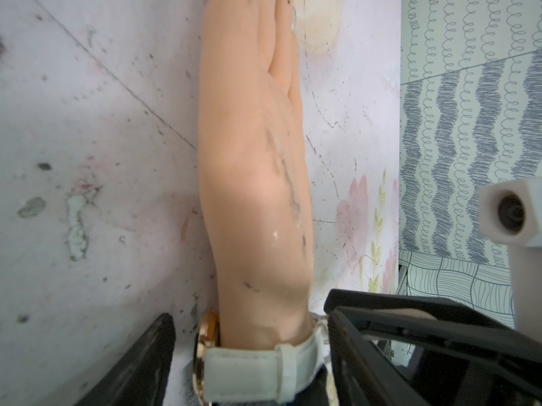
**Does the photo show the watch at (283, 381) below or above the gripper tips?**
Below

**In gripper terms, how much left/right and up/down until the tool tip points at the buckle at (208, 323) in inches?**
Left 0.7 inches, up 0.3 inches

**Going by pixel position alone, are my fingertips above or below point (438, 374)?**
Above

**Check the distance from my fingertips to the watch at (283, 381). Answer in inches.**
Approx. 0.9 inches

